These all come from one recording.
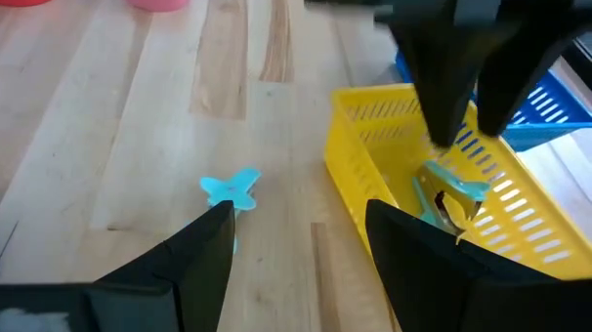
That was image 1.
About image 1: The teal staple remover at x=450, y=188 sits 147 millimeters from the gripper's fingertips.
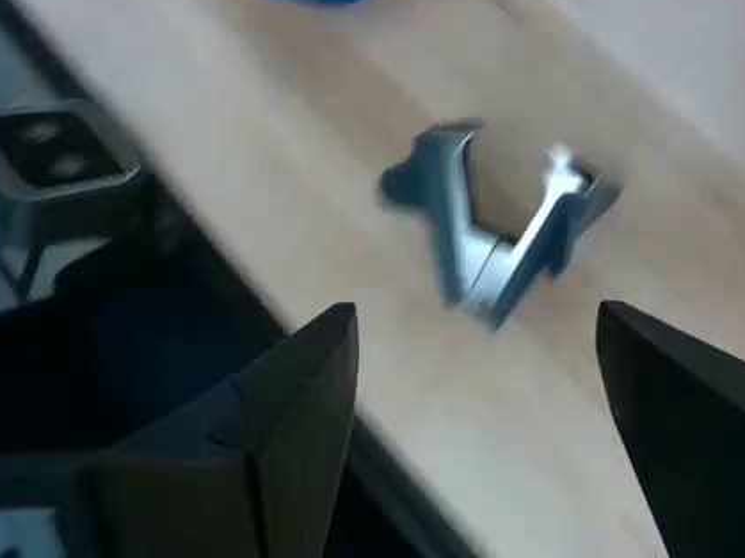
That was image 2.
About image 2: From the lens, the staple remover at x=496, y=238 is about 146 millimeters away.
